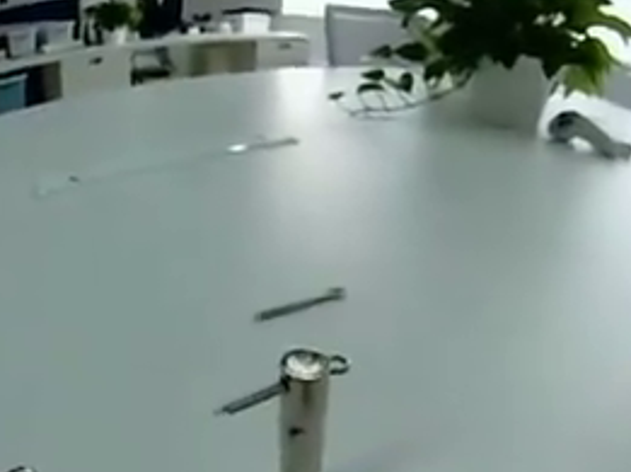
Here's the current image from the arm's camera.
- Report the depth value at the surface at (356, 71). I need it in cm. Answer in JSON.
- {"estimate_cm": 129.6}
- In this picture, how far from the camera is the surface at (184, 76) (cm)? Answer in JSON.
- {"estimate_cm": 419.2}
- Can you see whether the surface at (533, 18) or the surface at (349, 403) is farther from the camera? Answer in JSON.
- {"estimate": "surface at (533, 18)"}
- I want to know how far the surface at (257, 153) is from the camera. I need it in cm. Answer in JSON.
- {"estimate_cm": 53.5}
- Which lies at the greater depth: the surface at (163, 160) or the surface at (155, 223)? Answer in JSON.
- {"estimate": "surface at (163, 160)"}
- What's the length of the vector from the surface at (257, 153) to the surface at (349, 403) (cm)? Answer in JSON.
- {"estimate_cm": 37.1}
- So how far is the surface at (533, 18) from the surface at (163, 160) (cm)? Answer in JSON.
- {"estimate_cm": 60.5}
